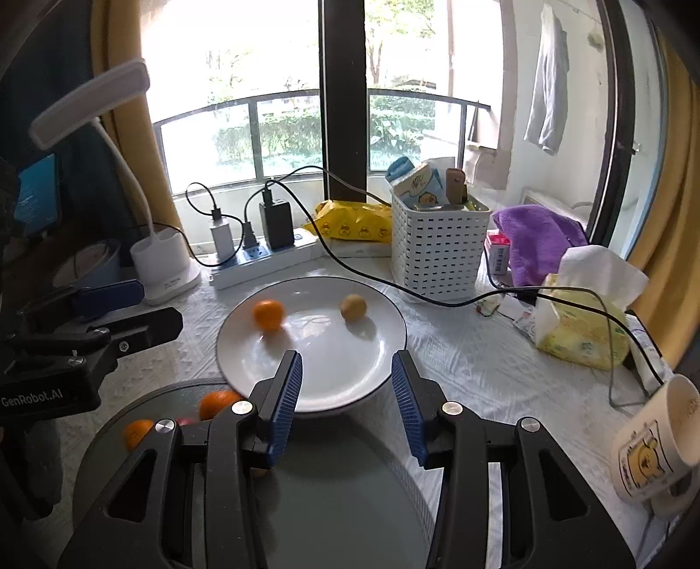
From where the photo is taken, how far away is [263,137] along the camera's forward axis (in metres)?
1.395

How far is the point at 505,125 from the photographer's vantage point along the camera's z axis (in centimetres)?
146.6

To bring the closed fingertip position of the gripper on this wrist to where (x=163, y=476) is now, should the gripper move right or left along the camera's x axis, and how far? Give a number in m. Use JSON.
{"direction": "left", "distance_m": 0.047}

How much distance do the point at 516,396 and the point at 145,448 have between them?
0.856 ft

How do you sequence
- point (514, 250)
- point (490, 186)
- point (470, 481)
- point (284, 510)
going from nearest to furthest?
point (470, 481), point (284, 510), point (514, 250), point (490, 186)

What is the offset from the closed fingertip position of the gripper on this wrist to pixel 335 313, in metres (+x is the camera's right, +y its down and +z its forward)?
(-0.013, -0.007, 0.166)

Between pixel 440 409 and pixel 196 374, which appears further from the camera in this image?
pixel 196 374

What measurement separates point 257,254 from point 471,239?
284 millimetres

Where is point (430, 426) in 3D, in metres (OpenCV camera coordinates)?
(0.026, 0.042, 0.071)

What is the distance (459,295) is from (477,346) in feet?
0.254

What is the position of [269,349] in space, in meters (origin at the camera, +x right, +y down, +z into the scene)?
(-0.075, 0.063, 0.252)

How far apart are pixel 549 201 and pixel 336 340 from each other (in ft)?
6.914

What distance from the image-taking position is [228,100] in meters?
1.169

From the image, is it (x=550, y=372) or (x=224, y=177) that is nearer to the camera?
(x=550, y=372)

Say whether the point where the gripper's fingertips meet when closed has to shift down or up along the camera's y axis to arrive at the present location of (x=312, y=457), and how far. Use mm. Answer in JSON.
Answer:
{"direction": "down", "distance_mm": 90}

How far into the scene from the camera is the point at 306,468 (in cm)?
16.2

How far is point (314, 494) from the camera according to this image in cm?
14.5

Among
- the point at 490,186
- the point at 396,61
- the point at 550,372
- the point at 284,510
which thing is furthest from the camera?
the point at 490,186

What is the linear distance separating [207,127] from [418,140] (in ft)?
4.924

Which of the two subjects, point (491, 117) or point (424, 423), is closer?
point (424, 423)

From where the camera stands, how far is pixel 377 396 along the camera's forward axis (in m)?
0.214

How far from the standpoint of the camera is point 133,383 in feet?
0.694

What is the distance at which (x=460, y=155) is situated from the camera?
178.7cm

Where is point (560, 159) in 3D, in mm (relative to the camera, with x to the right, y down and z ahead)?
(1697, -998, 1454)

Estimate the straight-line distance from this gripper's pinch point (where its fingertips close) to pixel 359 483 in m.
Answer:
0.104

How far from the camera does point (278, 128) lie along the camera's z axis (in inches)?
53.89

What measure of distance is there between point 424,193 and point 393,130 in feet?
6.031
